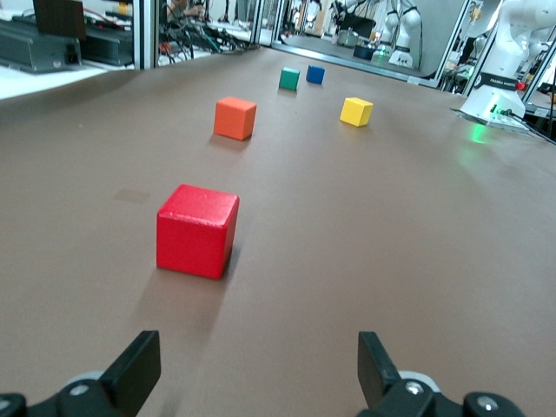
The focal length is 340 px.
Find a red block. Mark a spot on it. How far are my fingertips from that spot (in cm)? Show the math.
Where the fingertips would meet: at (259, 339), depth: about 16.4 cm
Red block: at (195, 219), depth: about 23.0 cm
Ahead = object depth - fingertip depth = 23.0 - 16.4 = 6.6 cm
Right of the fingertips: about -4.8 cm
Down from the fingertips: about -5.7 cm
Distance = sqrt(ahead^2 + right^2 + down^2) = sqrt(6.6^2 + (-4.8)^2 + (-5.7)^2) = 10.0 cm
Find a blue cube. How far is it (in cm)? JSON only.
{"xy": [315, 73], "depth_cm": 113.6}
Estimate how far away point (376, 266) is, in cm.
30.8
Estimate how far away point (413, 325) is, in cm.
25.2
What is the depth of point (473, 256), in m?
0.357
